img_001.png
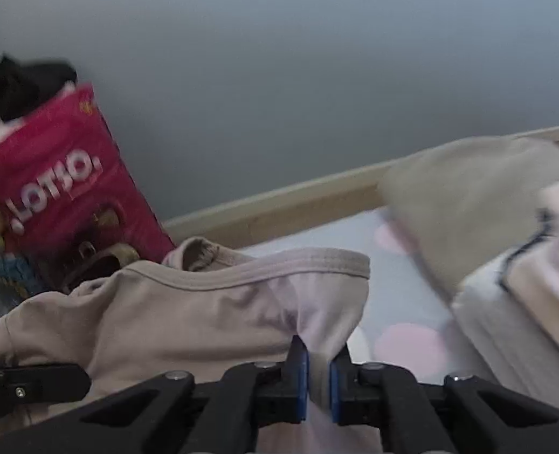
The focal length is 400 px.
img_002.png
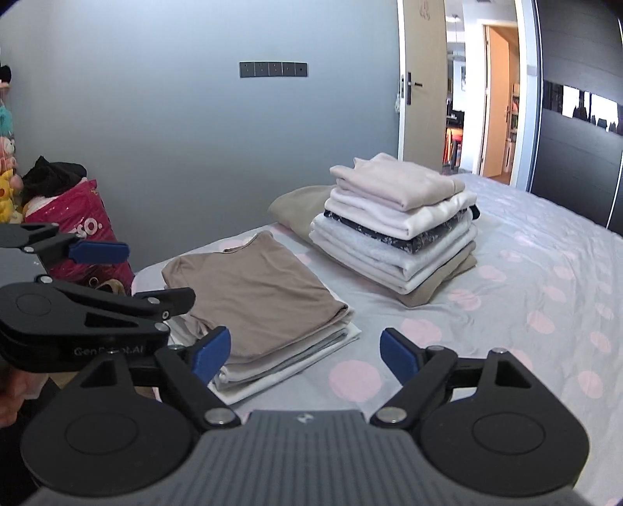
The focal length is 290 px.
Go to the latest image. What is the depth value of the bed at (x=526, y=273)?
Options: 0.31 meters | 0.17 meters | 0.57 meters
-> 0.57 meters
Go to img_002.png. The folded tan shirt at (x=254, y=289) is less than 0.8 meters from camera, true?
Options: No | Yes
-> Yes
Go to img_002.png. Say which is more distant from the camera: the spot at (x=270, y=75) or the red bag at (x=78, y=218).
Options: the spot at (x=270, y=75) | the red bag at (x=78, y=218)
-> the spot at (x=270, y=75)
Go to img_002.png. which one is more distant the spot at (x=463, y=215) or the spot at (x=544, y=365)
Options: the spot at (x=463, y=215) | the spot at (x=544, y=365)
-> the spot at (x=463, y=215)
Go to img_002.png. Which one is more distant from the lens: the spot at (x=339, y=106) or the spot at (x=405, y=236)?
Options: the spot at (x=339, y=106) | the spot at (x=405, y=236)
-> the spot at (x=339, y=106)
